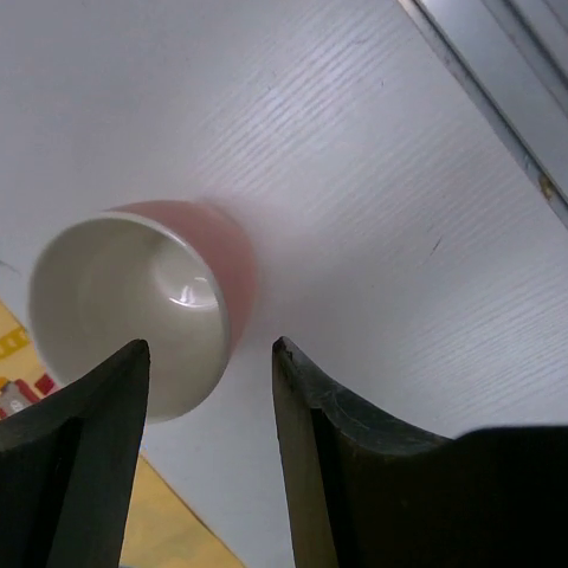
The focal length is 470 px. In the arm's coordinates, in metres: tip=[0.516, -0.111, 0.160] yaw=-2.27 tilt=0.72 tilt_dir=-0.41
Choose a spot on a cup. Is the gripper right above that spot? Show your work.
Cup: at (159, 272)
Going straight down, the gripper lands at: (226, 330)
Gap right in the picture ≈ -0.066 m
Gap up in the picture ≈ 0.005 m
Picture right, in the arm's axes = (cos(yaw), sin(yaw)) = (cos(-2.27), sin(-2.27)) = (-0.644, -0.765)
Picture up, in the arm's axes = (-sin(yaw), cos(yaw)) = (0.765, -0.644)
Move = gap right × picture right + gap up × picture up = -0.066 × (-0.644, -0.765) + 0.005 × (0.765, -0.644) = (0.046, 0.047) m
Target = tip + move = (0.516, -0.111) + (0.046, 0.047) = (0.562, -0.064) m
Distance to move = √(0.046² + 0.047²) = 0.066 m
Lined up (within 0.02 m)? 0.066 ≥ 0.02, so no
